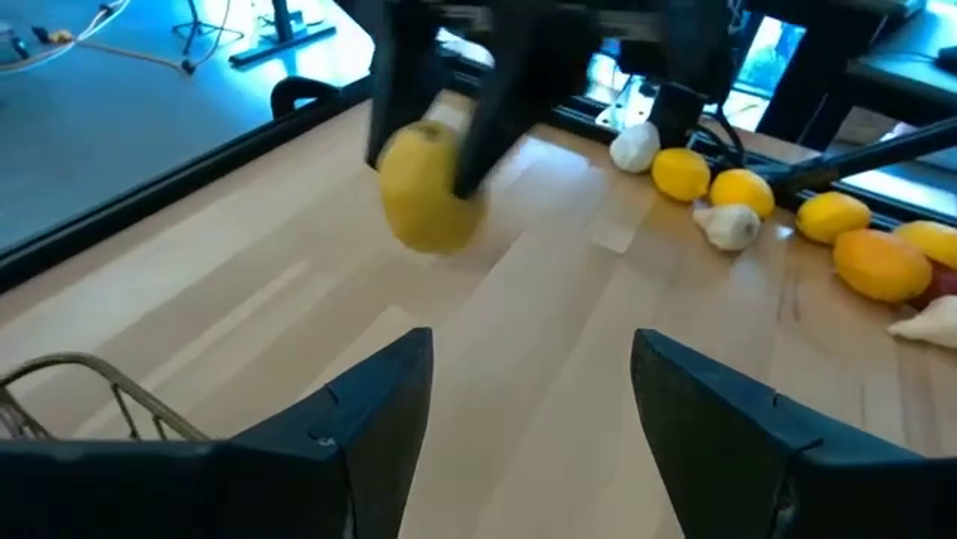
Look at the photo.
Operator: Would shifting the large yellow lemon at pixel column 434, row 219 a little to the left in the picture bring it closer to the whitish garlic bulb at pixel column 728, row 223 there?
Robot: No.
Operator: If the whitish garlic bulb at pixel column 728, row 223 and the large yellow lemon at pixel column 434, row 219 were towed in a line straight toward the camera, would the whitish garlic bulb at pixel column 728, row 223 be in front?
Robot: No.
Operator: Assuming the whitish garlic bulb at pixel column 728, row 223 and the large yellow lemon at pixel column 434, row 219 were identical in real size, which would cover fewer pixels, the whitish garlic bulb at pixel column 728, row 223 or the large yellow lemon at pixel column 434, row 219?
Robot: The whitish garlic bulb.
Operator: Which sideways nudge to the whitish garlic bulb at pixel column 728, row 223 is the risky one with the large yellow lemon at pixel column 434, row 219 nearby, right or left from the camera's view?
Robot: Left.
